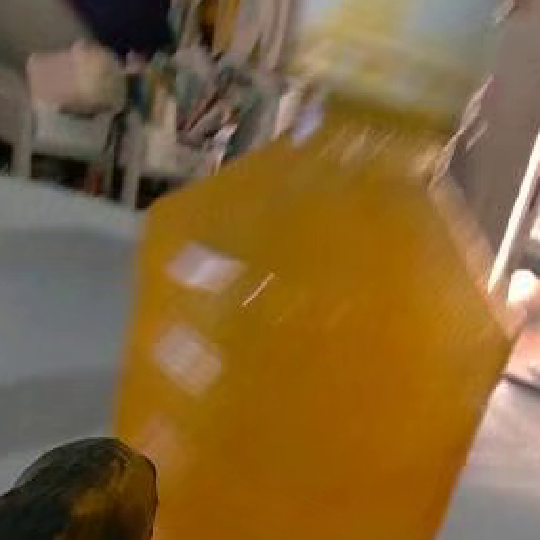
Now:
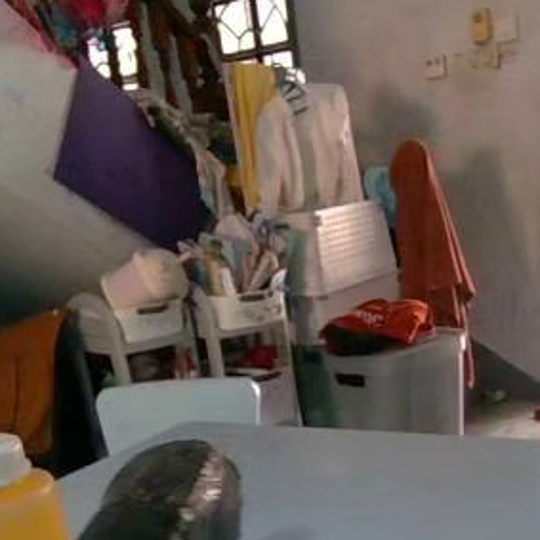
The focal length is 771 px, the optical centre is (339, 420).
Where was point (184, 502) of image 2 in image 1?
on the gripper
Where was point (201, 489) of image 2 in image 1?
on the gripper
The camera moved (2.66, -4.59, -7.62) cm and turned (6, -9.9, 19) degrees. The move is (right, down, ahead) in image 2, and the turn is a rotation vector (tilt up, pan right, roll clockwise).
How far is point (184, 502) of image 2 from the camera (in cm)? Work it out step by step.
In image 1: it moves with the camera, so can't triangulate
Depth by eye ≈ 7.6 cm
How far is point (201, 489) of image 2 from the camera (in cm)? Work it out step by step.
In image 1: it moves with the camera, so can't triangulate
Depth by eye ≈ 8.1 cm
